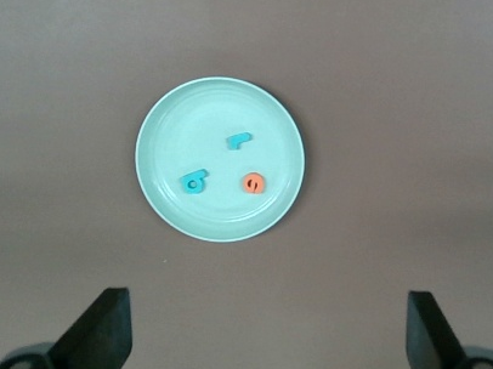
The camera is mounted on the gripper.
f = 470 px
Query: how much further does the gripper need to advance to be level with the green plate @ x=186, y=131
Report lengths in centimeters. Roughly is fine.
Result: 41 cm
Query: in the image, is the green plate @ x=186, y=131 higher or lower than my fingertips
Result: higher
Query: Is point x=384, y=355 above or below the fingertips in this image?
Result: below
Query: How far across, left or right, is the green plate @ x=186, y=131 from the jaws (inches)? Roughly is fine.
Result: left 5 in
